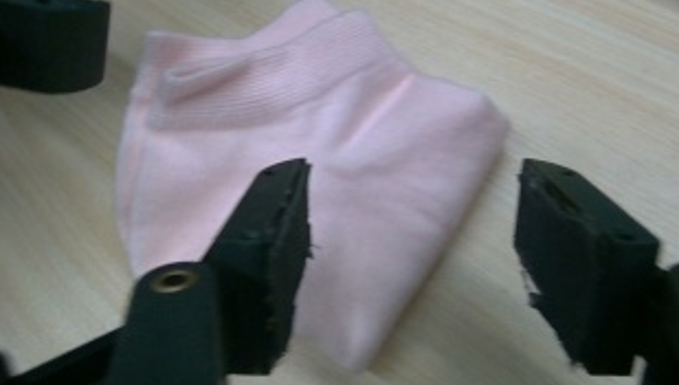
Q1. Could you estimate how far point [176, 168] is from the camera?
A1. Approximately 14.7 centimetres.

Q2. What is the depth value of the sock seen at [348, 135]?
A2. Approximately 14.0 centimetres.

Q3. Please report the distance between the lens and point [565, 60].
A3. Approximately 14.9 centimetres.

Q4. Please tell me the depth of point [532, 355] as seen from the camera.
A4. Approximately 12.0 centimetres.

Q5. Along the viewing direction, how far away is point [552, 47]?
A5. Approximately 15.2 centimetres.

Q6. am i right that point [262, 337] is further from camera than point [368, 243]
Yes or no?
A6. No.

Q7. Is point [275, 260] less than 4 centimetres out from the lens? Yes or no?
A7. No.

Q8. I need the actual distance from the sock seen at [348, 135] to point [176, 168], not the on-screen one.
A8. Approximately 5.3 centimetres.

